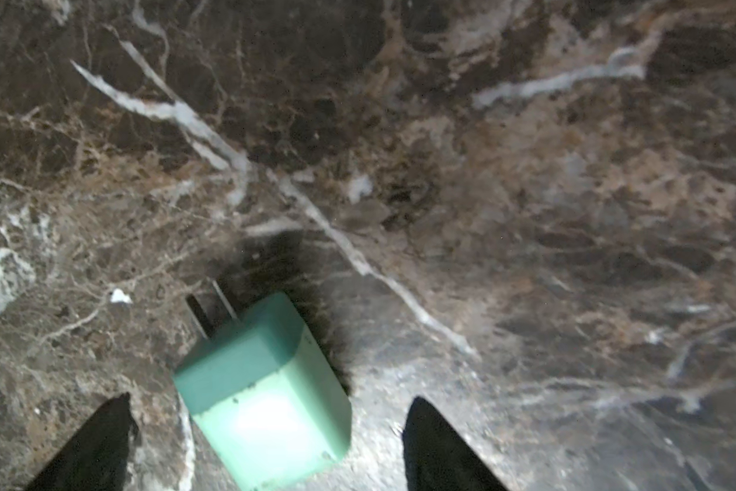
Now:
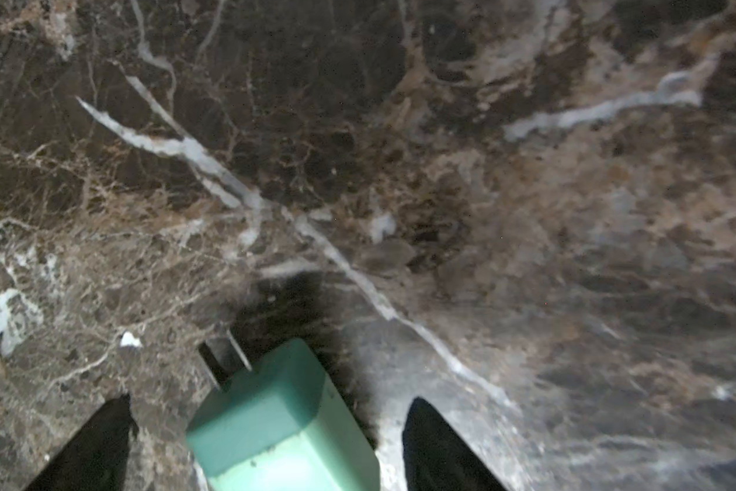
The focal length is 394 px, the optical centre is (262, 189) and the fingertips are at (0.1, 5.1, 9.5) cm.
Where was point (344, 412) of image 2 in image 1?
[320, 357]
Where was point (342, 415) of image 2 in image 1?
[318, 359]
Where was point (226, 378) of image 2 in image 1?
[212, 328]
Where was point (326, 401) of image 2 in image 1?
[304, 344]
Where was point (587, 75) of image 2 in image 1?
[547, 49]
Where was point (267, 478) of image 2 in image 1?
[248, 413]
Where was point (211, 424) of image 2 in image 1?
[196, 365]
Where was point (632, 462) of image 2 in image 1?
[576, 401]
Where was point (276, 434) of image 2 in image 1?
[257, 372]
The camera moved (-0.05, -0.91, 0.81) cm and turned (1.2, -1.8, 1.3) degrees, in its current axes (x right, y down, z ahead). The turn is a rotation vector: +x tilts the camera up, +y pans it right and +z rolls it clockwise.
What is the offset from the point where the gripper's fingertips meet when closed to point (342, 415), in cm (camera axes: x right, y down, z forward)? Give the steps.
Same point in image 1: (318, 359)
Lens distortion: small
Without the rotation = (318, 359) rotated by (-1.2, 1.8, -1.3) degrees = (335, 368)
Shift in y = 368 - 415 = -47 px
Pixels from centre = 368 - 189 = 179 px
Depth = (focal length · move down - pixels from centre · move ahead) / shift = (394 · (-0.91) - 179 · 0.81) / (-47) = (-358.54 - 144.99) / (-47) = -503.53 / (-47) = 10.7 cm
Right of the camera ≈ 2.2 cm
Down from the camera ≈ 5.7 cm
From the fingertips = (right, down, depth) - fingertips = (2.2, 5.7, 10.7) - (0.1, 5.1, 9.5) = (2.1, 0.6, 1.2) cm
Between the fingers? maybe
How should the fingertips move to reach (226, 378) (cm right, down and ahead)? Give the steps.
Same point in image 1: (212, 328)
Lens distortion: small
Without the rotation = (212, 328) rotated by (-1.2, 1.8, -1.3) degrees = (227, 338)
Shift in y = 338 - 378 = -40 px
Pixels from centre = 338 - 189 = 149 px
Depth = (focal length · move down - pixels from centre · move ahead) / shift = (394 · (-0.91) - 149 · 0.81) / (-40) = (-358.54 - 120.69) / (-40) = -479.23 / (-40) = 12.0 cm
Right of the camera ≈ -1.1 cm
Down from the camera ≈ 5.4 cm
From the fingertips = (right, down, depth) - fingertips = (-1.1, 5.4, 12.0) - (0.1, 5.1, 9.5) = (-1.2, 0.3, 2.5) cm
Between the fingers? no
